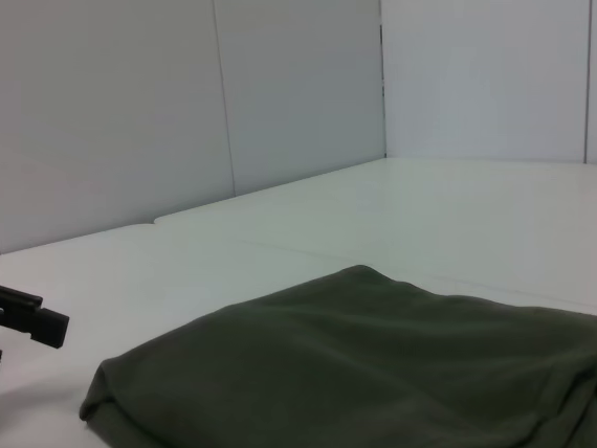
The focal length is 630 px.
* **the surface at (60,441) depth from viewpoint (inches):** 14.6
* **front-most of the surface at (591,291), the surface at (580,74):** surface at (591,291)
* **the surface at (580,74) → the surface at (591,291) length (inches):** 25.8
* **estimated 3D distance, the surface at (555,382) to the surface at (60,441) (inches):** 10.9
